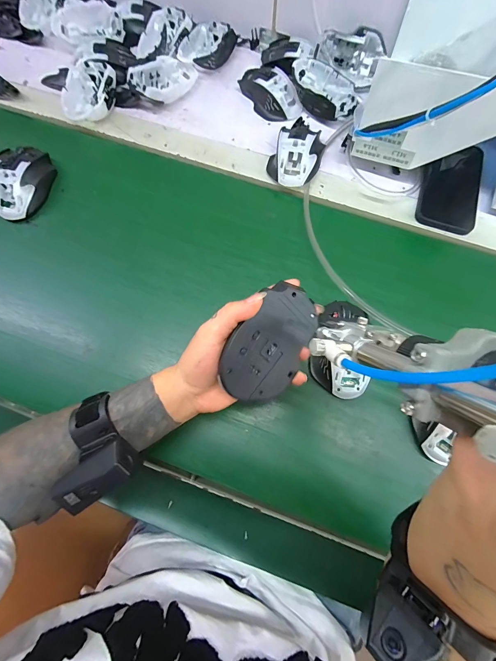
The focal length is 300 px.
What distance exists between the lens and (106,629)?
0.759ft

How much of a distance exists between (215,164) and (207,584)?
55.2 centimetres

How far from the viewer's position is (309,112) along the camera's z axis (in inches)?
19.03

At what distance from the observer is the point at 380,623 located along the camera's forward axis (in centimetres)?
15.5

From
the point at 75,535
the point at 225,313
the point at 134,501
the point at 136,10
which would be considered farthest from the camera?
the point at 136,10

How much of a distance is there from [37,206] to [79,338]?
8.57 inches

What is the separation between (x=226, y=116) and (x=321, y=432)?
510 millimetres

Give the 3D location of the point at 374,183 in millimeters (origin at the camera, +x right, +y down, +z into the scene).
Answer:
(195, -225, 456)

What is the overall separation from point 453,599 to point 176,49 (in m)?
0.73

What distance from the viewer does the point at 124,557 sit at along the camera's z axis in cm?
43.5

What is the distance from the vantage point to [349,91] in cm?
47.3

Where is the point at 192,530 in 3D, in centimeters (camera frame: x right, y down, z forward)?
(-5.7, 20.6, 31.5)

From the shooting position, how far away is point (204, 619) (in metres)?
0.28

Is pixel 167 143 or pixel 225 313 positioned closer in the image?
pixel 225 313

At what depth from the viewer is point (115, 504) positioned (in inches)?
12.65

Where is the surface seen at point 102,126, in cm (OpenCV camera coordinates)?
(-23.2, -32.6, 48.2)

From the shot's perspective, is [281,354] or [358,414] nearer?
[281,354]

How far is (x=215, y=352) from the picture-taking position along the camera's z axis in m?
0.26

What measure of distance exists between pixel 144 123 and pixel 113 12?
0.22 meters

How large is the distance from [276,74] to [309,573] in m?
0.67

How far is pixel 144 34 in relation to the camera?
1.669 feet

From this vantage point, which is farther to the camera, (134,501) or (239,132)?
(239,132)

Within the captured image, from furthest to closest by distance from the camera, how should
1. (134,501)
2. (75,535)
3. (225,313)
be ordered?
1. (75,535)
2. (134,501)
3. (225,313)
